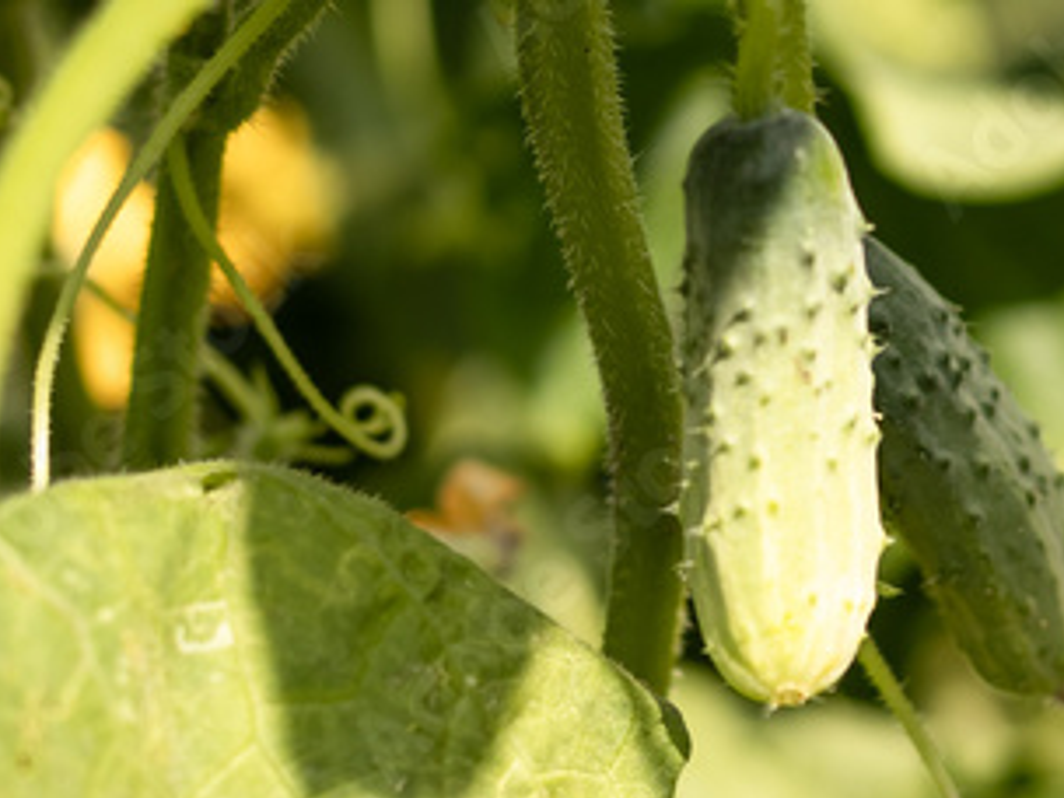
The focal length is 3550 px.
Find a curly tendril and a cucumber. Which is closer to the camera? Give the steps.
Curly tendril: at (358, 404), depth ≈ 64.4 cm
Cucumber: at (775, 411), depth ≈ 49.6 cm
Depths: 49.6 < 64.4
Answer: cucumber
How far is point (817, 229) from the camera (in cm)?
51.0
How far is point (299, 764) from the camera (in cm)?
50.7
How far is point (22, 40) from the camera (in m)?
0.702
